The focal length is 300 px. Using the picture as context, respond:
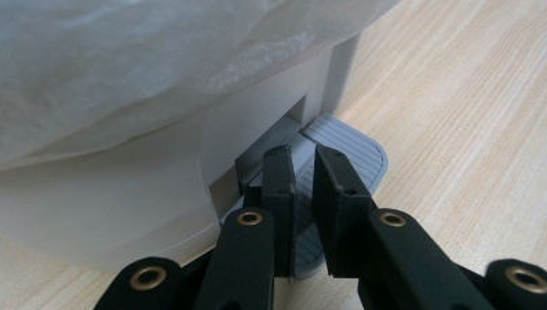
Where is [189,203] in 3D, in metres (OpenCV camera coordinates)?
(-0.020, 0.011, 0.070)

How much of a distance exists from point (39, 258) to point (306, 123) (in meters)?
0.116

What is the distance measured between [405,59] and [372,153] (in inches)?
3.86

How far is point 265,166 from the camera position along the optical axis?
3.36 inches

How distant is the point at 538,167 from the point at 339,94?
0.323ft

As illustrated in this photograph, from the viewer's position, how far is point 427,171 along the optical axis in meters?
0.133

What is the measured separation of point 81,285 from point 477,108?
19.7 centimetres

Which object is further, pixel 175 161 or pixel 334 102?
pixel 334 102

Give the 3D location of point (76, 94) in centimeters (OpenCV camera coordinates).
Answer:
(-2.1, -0.6, 3.1)

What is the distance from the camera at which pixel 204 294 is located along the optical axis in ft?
0.154

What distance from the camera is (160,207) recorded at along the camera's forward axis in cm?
7.1

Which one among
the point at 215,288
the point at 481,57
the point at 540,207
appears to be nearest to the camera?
the point at 215,288

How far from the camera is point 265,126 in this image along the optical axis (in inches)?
3.57

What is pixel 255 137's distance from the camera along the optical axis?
88 millimetres

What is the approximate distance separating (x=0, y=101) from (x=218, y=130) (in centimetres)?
4.1

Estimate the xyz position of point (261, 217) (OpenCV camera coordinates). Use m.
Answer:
(-0.003, 0.014, 0.067)

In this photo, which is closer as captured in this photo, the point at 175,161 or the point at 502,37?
the point at 175,161

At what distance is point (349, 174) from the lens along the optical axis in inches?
3.13

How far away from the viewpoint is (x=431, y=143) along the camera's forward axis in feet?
0.467

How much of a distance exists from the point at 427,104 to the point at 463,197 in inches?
2.20

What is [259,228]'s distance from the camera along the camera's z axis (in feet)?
0.207

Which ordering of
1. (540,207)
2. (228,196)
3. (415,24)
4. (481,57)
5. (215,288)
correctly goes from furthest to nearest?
(415,24) → (481,57) → (540,207) → (228,196) → (215,288)

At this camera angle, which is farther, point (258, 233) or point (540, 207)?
point (540, 207)
